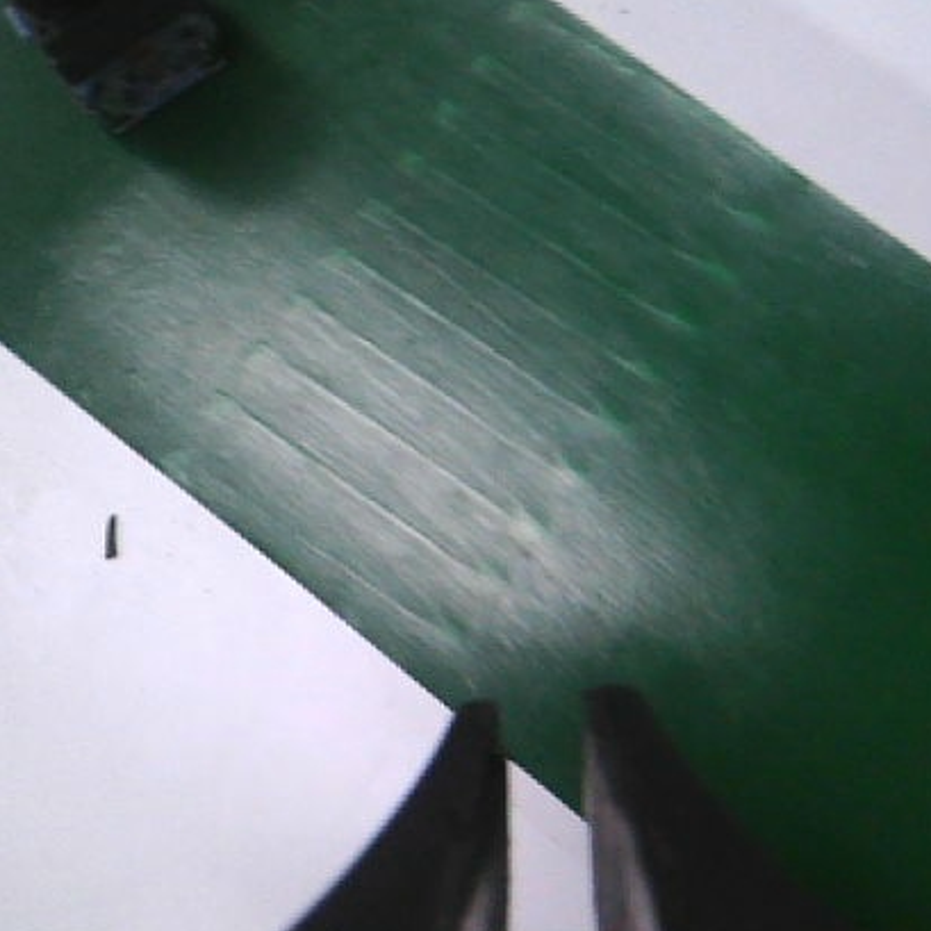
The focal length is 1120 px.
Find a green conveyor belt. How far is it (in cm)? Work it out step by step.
Pixel: (536, 367)
Edges: (424, 678), (780, 163)
Apparent size = √((780 − 424)² + (678 − 163)²) = 626 px
Actual size ≈ 14.2 cm
Distance from the camera = focal length × actual size ÷ apparent size = 1120 × 14.2 ÷ 626 = 25.4 cm
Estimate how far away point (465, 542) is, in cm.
24.9
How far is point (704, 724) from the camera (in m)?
0.24
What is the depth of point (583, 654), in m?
0.24
